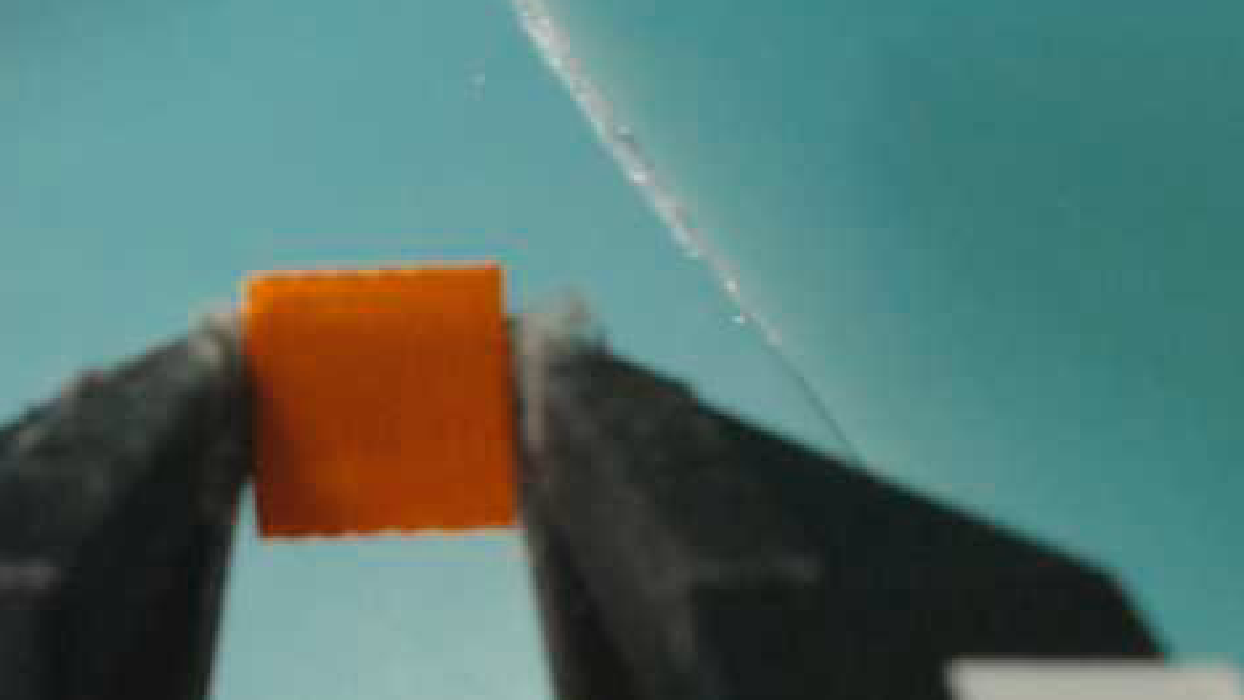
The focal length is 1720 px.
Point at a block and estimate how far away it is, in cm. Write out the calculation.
Position in the image: (377, 396)
Edge pixels: (373, 269), (386, 534)
Span in pixels = sqrt((386 - 373)**2 + (534 - 269)**2) = 265 px
Real span ~ 2.4 cm
Distance from the camera = focal length * real span / span in pixels = 1720 * 2.4 / 265 = 15.6 cm
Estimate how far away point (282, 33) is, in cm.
32.9
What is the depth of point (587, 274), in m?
0.33
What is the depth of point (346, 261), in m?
0.33
